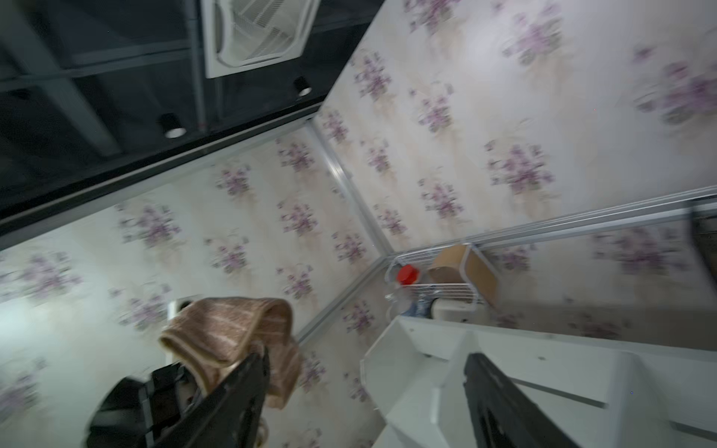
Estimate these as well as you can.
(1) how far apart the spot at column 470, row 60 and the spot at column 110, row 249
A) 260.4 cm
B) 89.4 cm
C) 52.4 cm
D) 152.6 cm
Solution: B) 89.4 cm
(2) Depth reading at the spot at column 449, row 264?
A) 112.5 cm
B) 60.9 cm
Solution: B) 60.9 cm
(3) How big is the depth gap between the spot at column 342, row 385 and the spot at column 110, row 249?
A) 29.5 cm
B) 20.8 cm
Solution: B) 20.8 cm
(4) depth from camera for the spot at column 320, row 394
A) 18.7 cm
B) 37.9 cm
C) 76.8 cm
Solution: C) 76.8 cm
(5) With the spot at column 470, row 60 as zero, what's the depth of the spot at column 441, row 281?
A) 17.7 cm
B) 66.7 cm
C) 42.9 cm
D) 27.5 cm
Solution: A) 17.7 cm
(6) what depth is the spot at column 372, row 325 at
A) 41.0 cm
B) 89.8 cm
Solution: B) 89.8 cm
